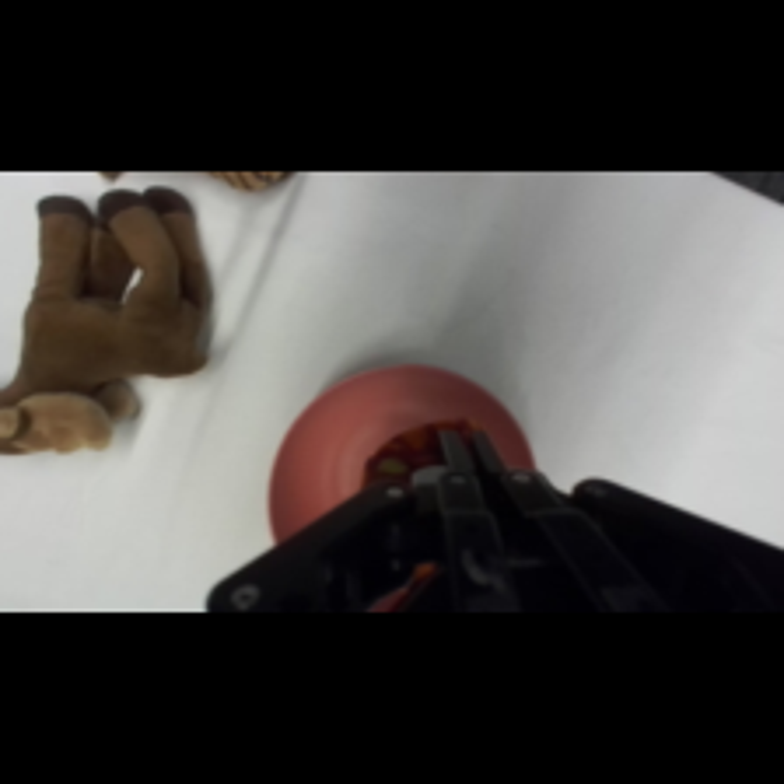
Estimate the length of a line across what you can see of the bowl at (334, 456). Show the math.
Actual span ≈ 14.9 cm
Edge pixels: (275, 470), (500, 403)
Span in pixels = √((500 − 275)² + (470 − 403)²) = 235 px
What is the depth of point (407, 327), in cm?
31.7
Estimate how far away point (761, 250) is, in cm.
32.0
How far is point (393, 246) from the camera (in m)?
0.311
